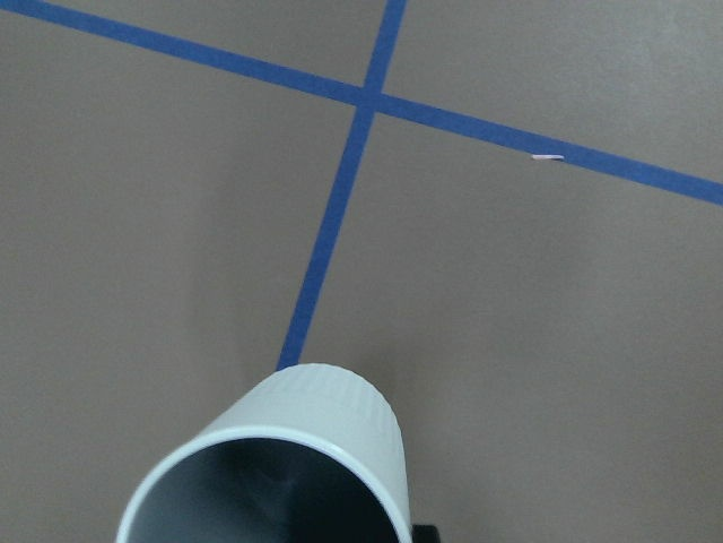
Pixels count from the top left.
> Camera distance of the spot at (x=368, y=250)? In mm, please. A rough figure will do.
roughly 259 millimeters
> What depth would a depth sensor at the camera report for the spot at (x=417, y=439)? In mm, please. A rough figure will do.
roughly 253 millimeters
> In three-dimensional space, how far apart are the spot at (x=229, y=55) and the spot at (x=106, y=472)? In mm, please. A rough figure will do.
roughly 221 millimeters
> Is it more than 100 millimeters from the camera to the spot at (x=106, y=472)? Write 1 for yes and 0 for no.
1
